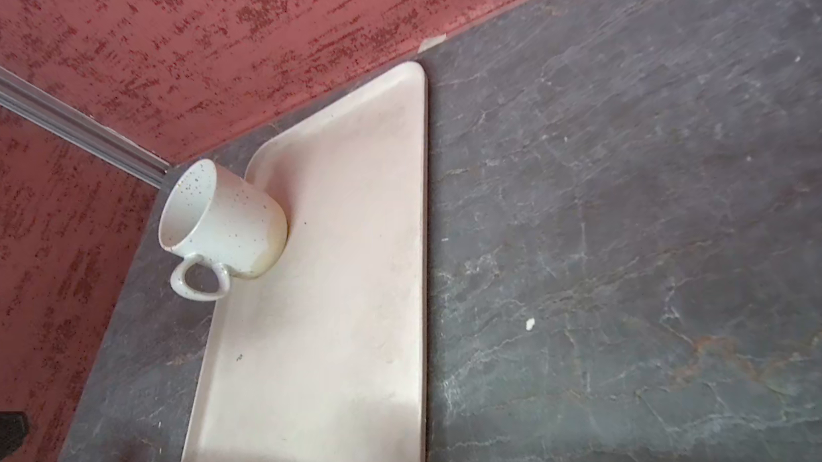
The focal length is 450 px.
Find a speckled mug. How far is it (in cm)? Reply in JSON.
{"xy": [223, 224], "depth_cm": 40.7}
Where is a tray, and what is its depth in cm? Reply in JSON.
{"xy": [312, 373], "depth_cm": 37.9}
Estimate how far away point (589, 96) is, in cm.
32.6
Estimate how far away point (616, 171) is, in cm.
29.1
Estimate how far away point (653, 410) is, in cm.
23.0
